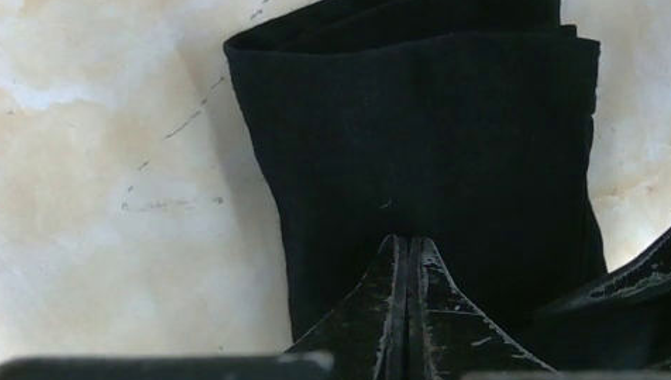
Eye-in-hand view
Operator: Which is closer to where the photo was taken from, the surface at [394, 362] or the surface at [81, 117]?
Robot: the surface at [394, 362]
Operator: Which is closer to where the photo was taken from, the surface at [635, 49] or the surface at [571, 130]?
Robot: the surface at [571, 130]
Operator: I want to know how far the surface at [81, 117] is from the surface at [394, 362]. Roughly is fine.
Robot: 4 inches
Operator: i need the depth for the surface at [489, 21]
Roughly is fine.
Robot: 6 inches
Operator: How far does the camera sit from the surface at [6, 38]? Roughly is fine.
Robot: 5 inches
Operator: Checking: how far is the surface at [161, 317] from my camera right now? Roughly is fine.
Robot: 6 inches
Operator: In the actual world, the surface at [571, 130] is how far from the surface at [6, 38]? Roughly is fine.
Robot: 5 inches
